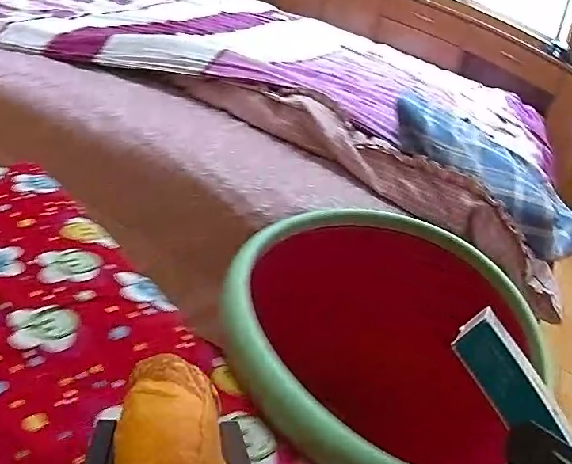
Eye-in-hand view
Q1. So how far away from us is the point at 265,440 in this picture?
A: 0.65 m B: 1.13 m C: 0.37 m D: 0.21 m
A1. D

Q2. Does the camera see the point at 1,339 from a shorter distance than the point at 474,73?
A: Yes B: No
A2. A

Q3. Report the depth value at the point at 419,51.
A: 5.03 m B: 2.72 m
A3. B

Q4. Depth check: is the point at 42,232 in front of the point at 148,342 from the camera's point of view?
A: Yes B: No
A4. B

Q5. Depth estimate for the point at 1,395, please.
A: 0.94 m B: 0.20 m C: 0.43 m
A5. B

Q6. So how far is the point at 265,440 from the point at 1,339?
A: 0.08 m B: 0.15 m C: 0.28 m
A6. B

